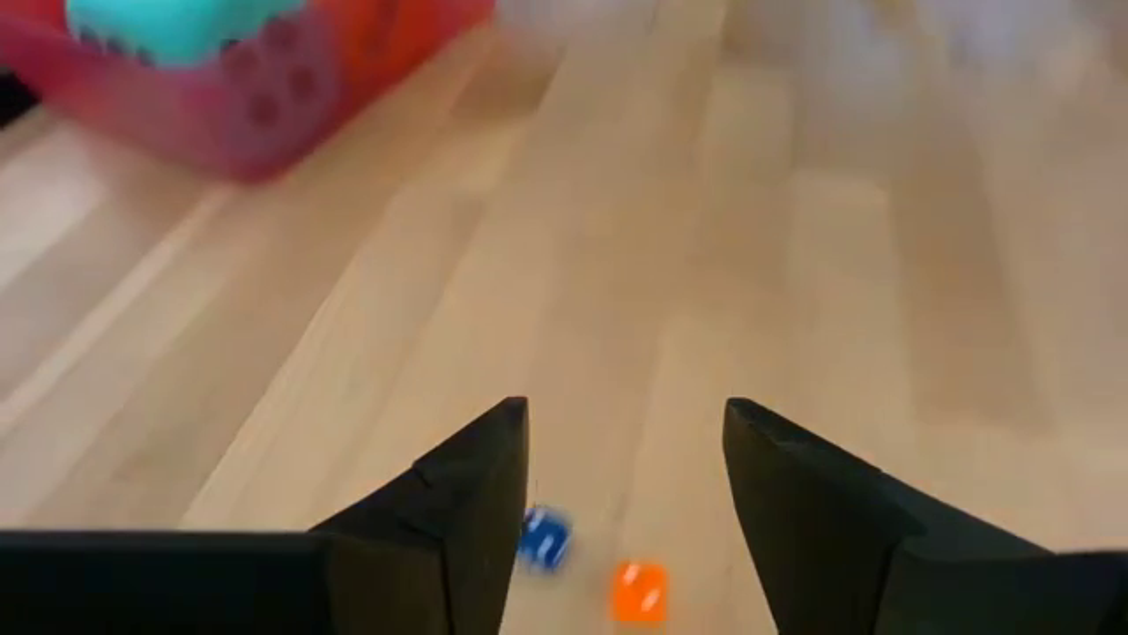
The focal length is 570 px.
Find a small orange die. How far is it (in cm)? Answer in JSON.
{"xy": [640, 575], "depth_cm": 18.5}
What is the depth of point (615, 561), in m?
0.189
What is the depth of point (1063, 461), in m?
0.214
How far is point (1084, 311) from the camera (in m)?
0.258
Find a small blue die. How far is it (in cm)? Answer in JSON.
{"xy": [547, 530], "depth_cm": 18.9}
